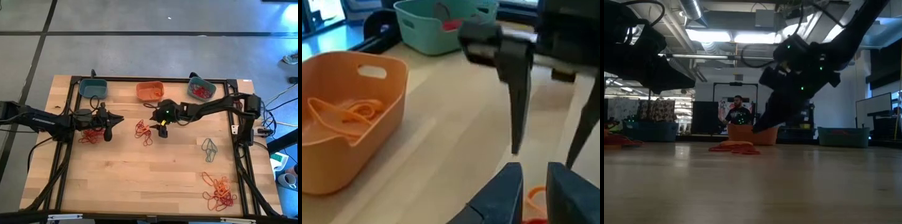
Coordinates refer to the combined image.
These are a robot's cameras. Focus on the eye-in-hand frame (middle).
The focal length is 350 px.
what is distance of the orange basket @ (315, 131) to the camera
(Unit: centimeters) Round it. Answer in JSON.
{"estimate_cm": 36}
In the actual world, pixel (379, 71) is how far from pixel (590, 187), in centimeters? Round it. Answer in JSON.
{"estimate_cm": 32}
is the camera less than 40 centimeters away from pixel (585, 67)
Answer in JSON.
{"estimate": true}
